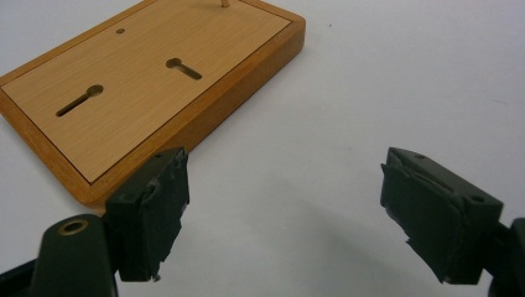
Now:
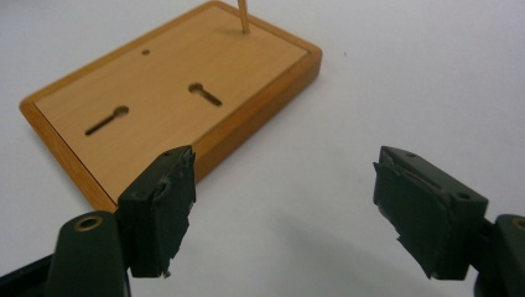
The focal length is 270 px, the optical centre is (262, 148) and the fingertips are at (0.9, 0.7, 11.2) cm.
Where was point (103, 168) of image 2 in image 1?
[76, 148]
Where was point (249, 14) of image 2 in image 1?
out of view
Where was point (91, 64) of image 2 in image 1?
[62, 46]
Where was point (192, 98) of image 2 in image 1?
[170, 73]
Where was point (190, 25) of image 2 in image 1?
[166, 2]
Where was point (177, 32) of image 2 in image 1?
[153, 10]
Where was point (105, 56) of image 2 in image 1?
[78, 37]
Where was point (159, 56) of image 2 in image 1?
[134, 34]
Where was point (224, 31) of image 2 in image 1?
[203, 6]
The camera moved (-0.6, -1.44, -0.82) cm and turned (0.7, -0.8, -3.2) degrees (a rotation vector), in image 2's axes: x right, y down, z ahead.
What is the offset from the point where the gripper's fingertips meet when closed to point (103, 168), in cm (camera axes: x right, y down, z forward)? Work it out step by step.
In image 1: (76, 148)
Lens distortion: small
Corrected for the turn = (76, 148) rotated by (-0.7, 0.8, 3.2) degrees = (82, 141)
Disparity in y = 141 − 168 = -27 px
Pixels from centre = 141 − 148 = -7 px
Depth = (focal length × move down − pixels from centre × move ahead) / disparity = (270 × (-1.44) − (-7) × (-0.82)) / (-27) = (-388.8 − 5.74) / (-27) = -394.54 / (-27) = 14.6 cm
Right of the camera = (x − centre x) × depth / focal length = (103 − 262) × 14.6 / 270 = -8.6 cm
Down from the camera = (y − centre y) × depth / focal length = (168 − 148) × 14.6 / 270 = 1.1 cm
From the fingertips = (right, down, depth) − fingertips = (-8.6, 1.1, 14.6) − (0.9, 0.7, 11.2) = (-9.5, 0.4, 3.4) cm
Between the fingers? no
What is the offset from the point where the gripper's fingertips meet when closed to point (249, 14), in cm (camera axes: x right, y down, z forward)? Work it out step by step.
In image 1: out of view, so can't triangulate
Depth ≈ 22.2 cm
Right of the camera = (x − centre x) × depth / focal length = (249 − 262) × 22.2 / 270 = -1.1 cm
Down from the camera = (y − centre y) × depth / focal length = (14 − 148) × 22.2 / 270 = -11.0 cm
From the fingertips = (right, down, depth) − fingertips = (-1.1, -11.0, 22.2) − (0.9, 0.7, 11.2) = (-2.0, -11.7, 11.0) cm
Between the fingers? no
